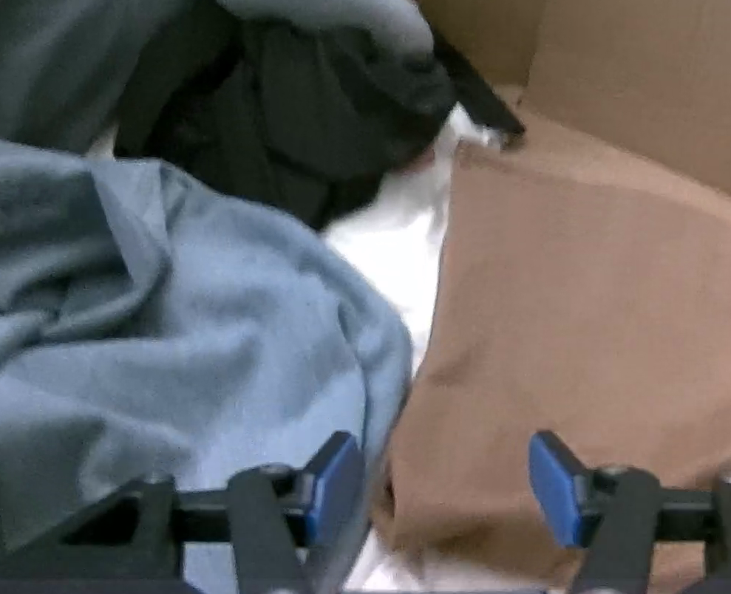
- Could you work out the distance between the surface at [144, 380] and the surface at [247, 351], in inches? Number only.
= 2.2
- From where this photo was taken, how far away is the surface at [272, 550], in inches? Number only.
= 2.9
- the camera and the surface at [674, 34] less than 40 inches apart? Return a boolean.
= true
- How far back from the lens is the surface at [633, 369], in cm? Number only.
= 29.2
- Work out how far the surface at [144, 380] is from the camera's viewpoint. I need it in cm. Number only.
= 23.7
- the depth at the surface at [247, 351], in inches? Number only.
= 10.7
